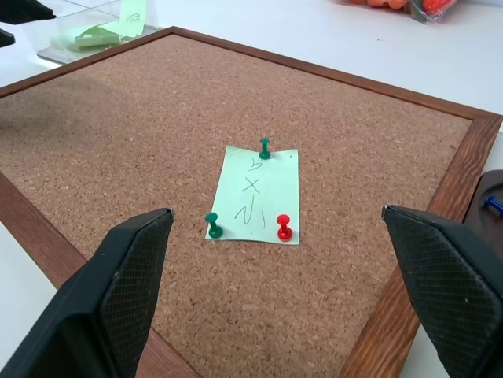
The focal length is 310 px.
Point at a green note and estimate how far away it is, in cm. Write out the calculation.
Position in the image: (255, 194)
Opposite edges: (216, 192), (299, 197)
Span in the image = √((299 − 216)² + (197 − 192)²) = 83 px
Physical span ≈ 4.9 cm
Distance from the camera = focal length × physical span ÷ span in the image = 310 × 4.9 ÷ 83 = 18.3 cm
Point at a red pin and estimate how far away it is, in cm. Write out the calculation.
Position in the image: (284, 227)
Opposite edges: (284, 214), (285, 241)
Span in the image = √((285 − 284)² + (241 − 214)²) = 27 px
Physical span ≈ 1.5 cm
Distance from the camera = focal length × physical span ÷ span in the image = 310 × 1.5 ÷ 27 = 17.2 cm
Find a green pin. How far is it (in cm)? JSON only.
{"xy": [265, 151], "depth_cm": 20.9}
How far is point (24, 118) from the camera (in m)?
0.260
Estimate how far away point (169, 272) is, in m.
0.151
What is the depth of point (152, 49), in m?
0.366
